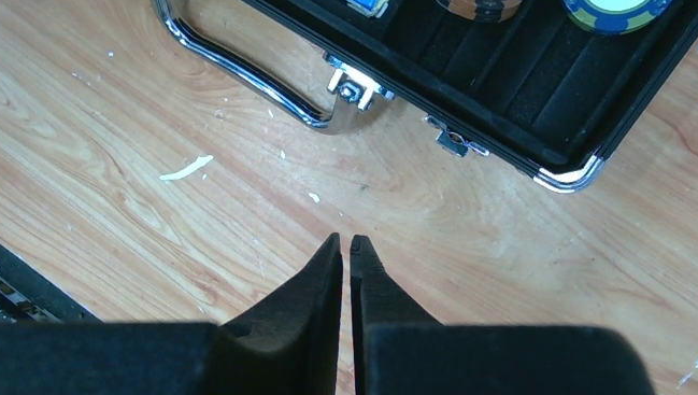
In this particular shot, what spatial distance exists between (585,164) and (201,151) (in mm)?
181

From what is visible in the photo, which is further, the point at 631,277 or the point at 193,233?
the point at 193,233

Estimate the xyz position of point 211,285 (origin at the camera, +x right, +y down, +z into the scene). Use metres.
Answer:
(-0.074, 0.048, 0.255)

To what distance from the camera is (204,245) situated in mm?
252

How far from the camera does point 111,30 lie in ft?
0.80

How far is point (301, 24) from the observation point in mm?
184

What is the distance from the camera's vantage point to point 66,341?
0.04 m

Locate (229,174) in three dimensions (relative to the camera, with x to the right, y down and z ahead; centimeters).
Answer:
(-6.1, -1.2, 24.2)

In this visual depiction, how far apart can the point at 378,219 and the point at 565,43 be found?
112mm

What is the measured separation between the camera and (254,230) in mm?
243

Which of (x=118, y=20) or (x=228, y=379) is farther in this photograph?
(x=118, y=20)

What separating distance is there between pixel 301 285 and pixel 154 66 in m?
0.19

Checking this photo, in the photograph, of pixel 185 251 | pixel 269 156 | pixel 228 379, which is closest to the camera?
pixel 228 379

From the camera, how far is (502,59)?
18.7 centimetres

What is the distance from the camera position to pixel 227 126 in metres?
0.24

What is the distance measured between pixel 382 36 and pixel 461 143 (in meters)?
0.05

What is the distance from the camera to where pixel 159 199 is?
0.26 m

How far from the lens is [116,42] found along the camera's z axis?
0.25 m

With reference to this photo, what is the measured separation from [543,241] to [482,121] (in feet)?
0.24

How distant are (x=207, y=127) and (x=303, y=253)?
8.2 centimetres

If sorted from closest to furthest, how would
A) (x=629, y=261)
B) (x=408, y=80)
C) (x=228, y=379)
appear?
(x=228, y=379) → (x=408, y=80) → (x=629, y=261)

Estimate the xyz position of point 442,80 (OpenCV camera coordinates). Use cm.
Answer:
(3.6, -4.4, 17.3)

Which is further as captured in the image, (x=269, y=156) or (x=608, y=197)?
(x=269, y=156)
